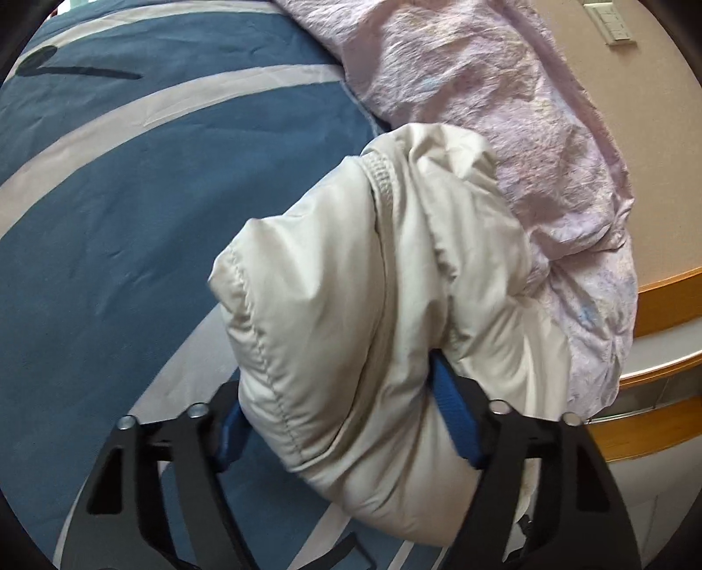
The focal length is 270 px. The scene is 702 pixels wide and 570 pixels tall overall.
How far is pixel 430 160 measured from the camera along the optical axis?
121mm

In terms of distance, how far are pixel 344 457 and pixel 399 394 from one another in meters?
0.032

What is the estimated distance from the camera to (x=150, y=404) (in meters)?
0.086

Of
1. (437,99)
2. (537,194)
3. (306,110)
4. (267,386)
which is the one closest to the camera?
(267,386)

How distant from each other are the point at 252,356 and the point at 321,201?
0.181 ft

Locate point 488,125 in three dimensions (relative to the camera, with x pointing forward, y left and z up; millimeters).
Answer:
(230, -152, 175)

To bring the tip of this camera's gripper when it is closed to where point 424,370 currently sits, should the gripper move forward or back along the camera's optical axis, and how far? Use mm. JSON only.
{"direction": "back", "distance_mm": 32}

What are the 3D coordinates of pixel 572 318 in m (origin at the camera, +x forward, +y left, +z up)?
(0.377, -0.418, -0.064)

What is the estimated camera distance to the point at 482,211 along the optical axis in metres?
0.118

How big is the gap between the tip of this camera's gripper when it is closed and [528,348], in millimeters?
106

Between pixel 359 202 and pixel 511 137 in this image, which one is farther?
pixel 511 137

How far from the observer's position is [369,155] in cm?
10.6

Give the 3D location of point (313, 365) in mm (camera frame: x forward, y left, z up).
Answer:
(74, 10, -23)

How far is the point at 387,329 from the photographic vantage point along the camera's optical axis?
0.306ft

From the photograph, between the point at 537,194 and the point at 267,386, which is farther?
the point at 537,194

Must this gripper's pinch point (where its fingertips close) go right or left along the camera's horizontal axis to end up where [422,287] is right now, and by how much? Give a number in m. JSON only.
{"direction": "right", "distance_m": 0.026}

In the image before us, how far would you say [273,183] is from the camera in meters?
0.160

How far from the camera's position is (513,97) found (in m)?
0.212

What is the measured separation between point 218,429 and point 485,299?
0.371ft

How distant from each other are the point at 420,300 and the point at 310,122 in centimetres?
18.5

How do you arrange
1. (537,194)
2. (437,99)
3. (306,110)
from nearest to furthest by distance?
(306,110), (437,99), (537,194)

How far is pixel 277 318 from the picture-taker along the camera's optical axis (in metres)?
0.070

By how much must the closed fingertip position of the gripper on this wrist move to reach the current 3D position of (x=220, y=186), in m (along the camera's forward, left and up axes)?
(0.001, 0.072, 0.090)

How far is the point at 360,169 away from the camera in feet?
0.327

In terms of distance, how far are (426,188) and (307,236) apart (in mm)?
61

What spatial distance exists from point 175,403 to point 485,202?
7.05 inches

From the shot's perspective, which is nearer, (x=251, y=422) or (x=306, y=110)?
(x=251, y=422)
